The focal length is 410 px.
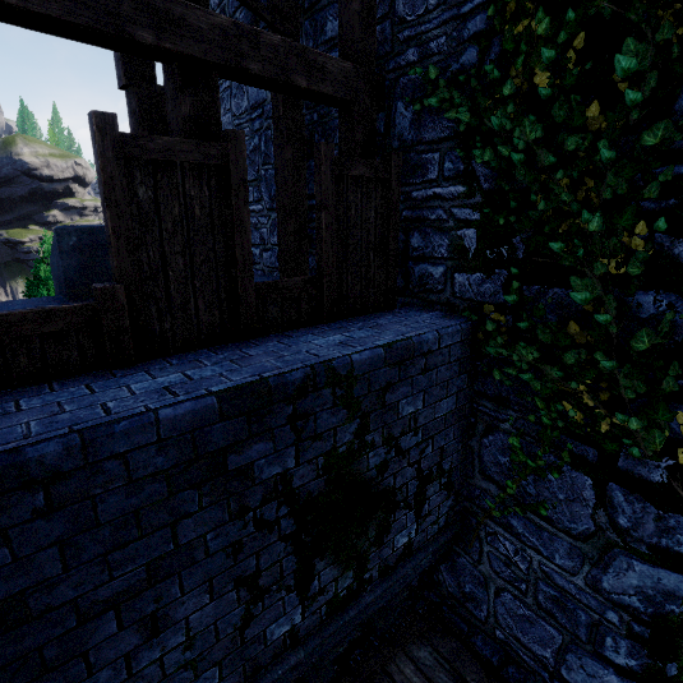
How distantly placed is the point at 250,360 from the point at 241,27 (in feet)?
9.35

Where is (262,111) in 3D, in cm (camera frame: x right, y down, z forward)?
(-143, -411, 722)

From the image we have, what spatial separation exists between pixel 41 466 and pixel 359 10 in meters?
5.10

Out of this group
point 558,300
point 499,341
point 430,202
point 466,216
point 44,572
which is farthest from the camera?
point 430,202

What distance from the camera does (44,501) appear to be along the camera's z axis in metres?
1.95

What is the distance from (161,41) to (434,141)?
2.77m

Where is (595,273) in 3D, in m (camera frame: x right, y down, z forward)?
(2.02, -0.54, 3.37)

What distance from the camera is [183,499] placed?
97.1 inches

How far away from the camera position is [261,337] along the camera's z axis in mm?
3698

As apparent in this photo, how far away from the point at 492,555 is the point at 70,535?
441cm

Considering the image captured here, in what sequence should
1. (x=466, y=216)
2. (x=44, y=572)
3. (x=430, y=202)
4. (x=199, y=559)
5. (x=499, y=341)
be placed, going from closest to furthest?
(x=44, y=572) < (x=199, y=559) < (x=499, y=341) < (x=466, y=216) < (x=430, y=202)

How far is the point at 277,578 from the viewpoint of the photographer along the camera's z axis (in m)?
3.16

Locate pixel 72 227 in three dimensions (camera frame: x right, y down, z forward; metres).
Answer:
(-3.61, -1.52, 5.27)

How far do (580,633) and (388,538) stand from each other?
6.72 ft

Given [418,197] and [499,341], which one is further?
[418,197]

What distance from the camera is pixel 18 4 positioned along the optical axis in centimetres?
237

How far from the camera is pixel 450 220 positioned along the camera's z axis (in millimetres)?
4472

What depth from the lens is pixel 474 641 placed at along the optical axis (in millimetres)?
5082

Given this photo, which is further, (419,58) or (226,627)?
(419,58)

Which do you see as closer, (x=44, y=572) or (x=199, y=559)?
(x=44, y=572)

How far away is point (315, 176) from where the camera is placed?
3854 millimetres

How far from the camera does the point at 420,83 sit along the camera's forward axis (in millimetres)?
4472

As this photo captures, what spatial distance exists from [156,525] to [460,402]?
10.5 feet
